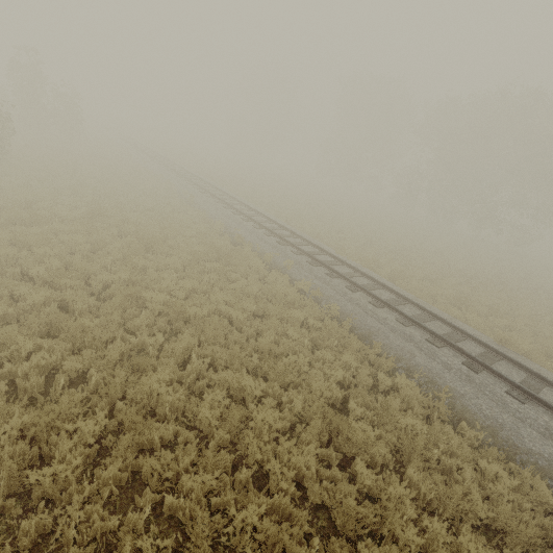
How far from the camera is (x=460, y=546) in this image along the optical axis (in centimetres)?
563

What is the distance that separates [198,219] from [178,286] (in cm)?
838

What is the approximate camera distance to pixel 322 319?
11.2 meters

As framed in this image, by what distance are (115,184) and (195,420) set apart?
18.0m

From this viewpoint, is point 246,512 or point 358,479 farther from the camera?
point 358,479

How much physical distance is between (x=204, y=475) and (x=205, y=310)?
478cm

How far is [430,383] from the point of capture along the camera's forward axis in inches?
359

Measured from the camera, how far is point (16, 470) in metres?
4.71

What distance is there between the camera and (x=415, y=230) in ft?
109

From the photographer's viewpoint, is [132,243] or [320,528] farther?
[132,243]

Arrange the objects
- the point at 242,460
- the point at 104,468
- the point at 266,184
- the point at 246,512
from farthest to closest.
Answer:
the point at 266,184 > the point at 242,460 > the point at 104,468 > the point at 246,512

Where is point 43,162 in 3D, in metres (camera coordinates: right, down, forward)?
(-14.95, -7.34, 21.15)

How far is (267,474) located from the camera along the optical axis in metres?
6.03

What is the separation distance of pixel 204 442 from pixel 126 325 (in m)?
3.99

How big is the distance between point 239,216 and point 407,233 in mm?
17537

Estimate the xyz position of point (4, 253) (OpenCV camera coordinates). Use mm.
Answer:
(-7718, -680, 9511)

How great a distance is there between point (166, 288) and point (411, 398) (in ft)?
25.2

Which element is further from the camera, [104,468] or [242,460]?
[242,460]

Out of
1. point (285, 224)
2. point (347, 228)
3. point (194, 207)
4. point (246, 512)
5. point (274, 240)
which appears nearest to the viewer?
point (246, 512)

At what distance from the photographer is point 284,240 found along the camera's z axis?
1700 centimetres
